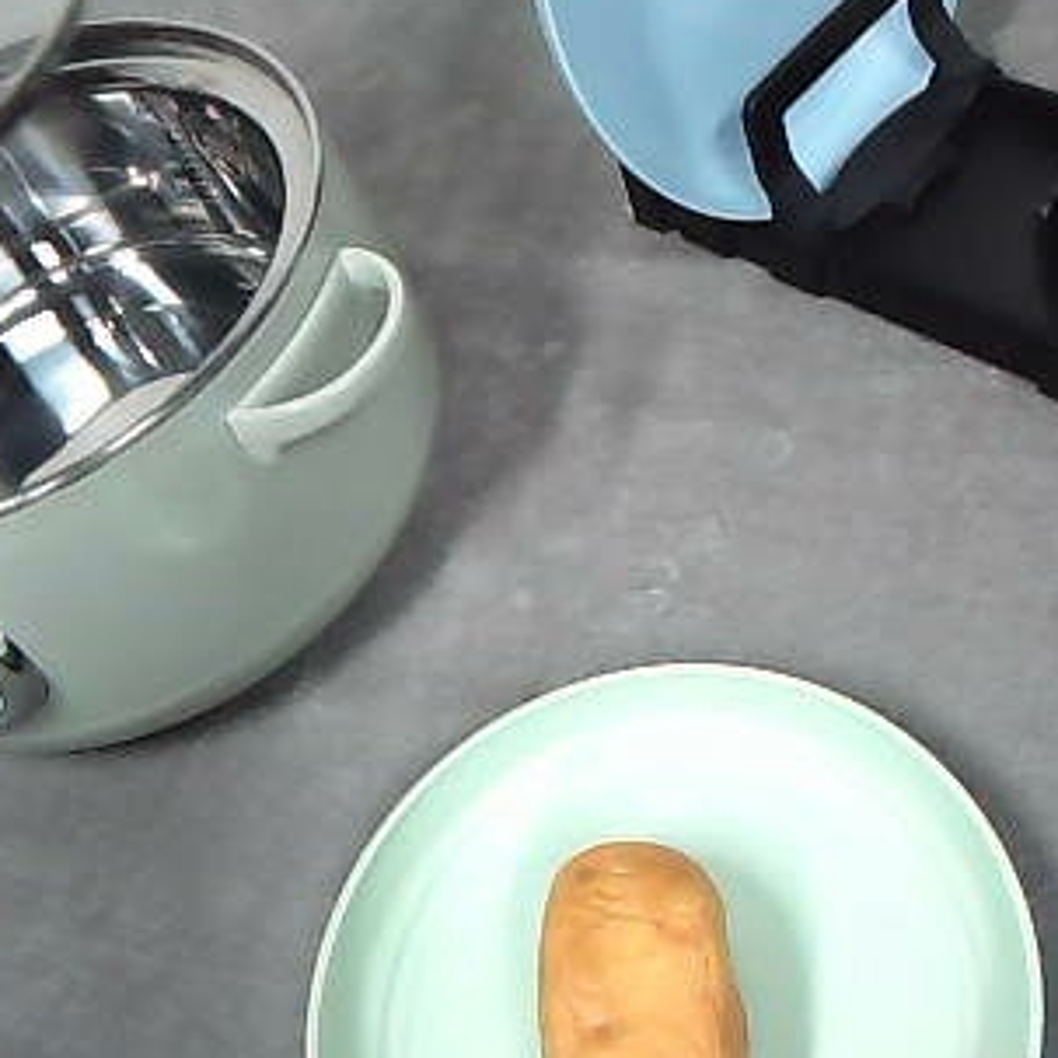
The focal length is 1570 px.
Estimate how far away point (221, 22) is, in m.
0.819
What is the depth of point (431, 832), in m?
0.480
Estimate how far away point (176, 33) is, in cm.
56.4
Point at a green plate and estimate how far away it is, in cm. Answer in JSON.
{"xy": [885, 930], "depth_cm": 43.8}
